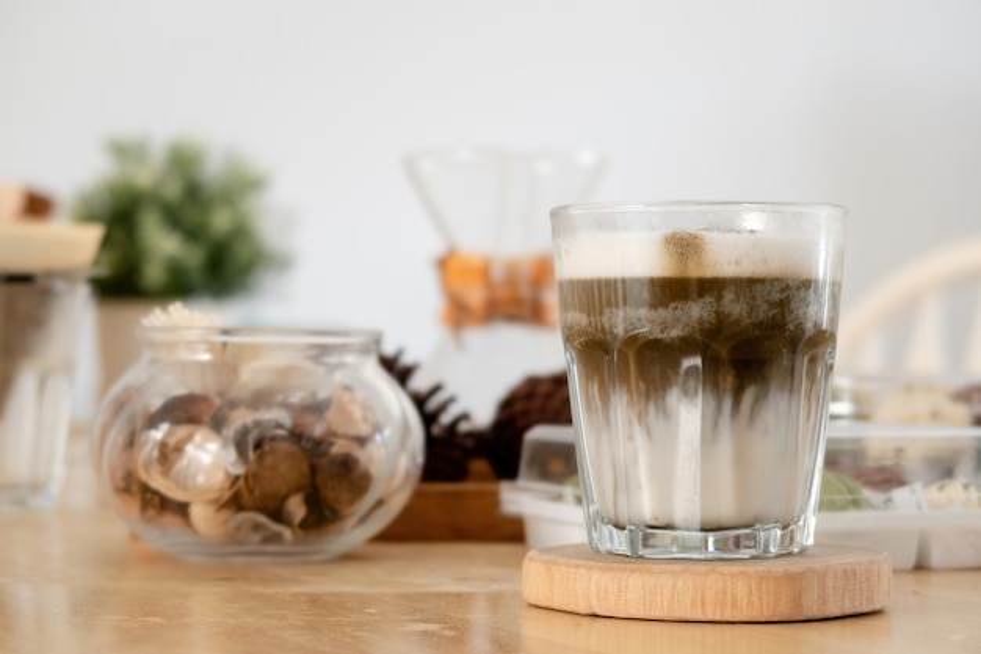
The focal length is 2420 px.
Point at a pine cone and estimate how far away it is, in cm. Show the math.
Location: (439, 427)
Endpoints: (397, 352), (466, 477)
Apparent span = √((466 − 397)² + (477 − 352)²) = 143 px
Physical span ≈ 5.8 cm
Depth = focal length × physical span / apparent span = 2420 × 5.8 / 143 = 98.2 cm
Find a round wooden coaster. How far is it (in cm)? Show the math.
Location: (707, 585)
Endpoints: (522, 582), (889, 585)
Apparent span = √((889 − 522)² + (585 − 582)²) = 367 px
Physical span ≈ 10.9 cm
Depth = focal length × physical span / apparent span = 2420 × 10.9 / 367 = 71.9 cm
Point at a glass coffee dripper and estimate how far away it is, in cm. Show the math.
Location: (495, 264)
Endpoints: (480, 424), (508, 151)
Apparent span = √((508 − 480)² + (424 − 151)²) = 274 px
Physical span ≈ 12.6 cm
Depth = focal length × physical span / apparent span = 2420 × 12.6 / 274 = 111.3 cm
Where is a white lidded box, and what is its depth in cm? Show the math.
Location: (546, 488)
Endpoints: (544, 425), (549, 546)
Apparent span = √((549 − 544)² + (546 − 425)²) = 121 px
Physical span ≈ 4.4 cm
Depth = focal length × physical span / apparent span = 2420 × 4.4 / 121 = 88.0 cm
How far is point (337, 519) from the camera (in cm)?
84.4
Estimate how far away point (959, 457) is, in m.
0.847
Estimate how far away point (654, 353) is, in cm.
75.0
